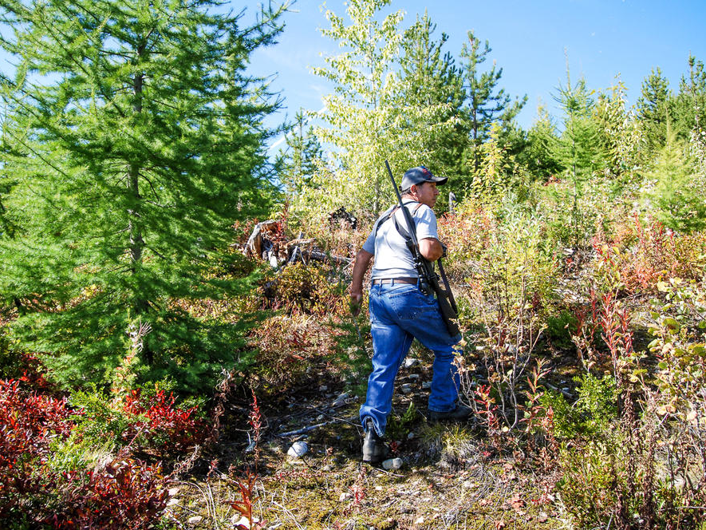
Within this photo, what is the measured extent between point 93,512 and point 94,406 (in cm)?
108

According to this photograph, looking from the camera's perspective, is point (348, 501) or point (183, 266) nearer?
point (348, 501)

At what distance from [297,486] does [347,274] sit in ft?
13.9

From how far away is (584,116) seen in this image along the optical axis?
11.5 m

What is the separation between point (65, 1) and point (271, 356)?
12.2 ft

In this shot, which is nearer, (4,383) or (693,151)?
(4,383)

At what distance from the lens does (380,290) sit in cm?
322

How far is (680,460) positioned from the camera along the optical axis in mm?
2114

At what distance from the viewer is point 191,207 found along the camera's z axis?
3.80 metres

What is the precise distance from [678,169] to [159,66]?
6704 mm

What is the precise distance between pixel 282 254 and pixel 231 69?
13.2 ft

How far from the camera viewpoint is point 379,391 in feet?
10.3

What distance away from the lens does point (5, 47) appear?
11.3ft

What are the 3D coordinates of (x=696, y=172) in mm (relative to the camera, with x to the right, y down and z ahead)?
(5230, -1403, 6760)

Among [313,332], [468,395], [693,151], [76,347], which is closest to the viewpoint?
[468,395]

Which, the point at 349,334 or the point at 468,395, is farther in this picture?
the point at 349,334

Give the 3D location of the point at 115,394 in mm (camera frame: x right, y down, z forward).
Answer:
(-1848, 1007, 3305)

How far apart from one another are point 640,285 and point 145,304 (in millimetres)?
5538

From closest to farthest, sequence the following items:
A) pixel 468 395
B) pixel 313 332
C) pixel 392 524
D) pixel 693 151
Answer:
pixel 392 524 → pixel 468 395 → pixel 313 332 → pixel 693 151

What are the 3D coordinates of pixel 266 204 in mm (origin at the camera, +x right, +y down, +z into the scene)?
(-907, -626, 4474)

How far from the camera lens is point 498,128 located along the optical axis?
26.5 ft

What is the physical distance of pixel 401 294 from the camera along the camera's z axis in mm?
3124

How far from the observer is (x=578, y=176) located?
9.44m
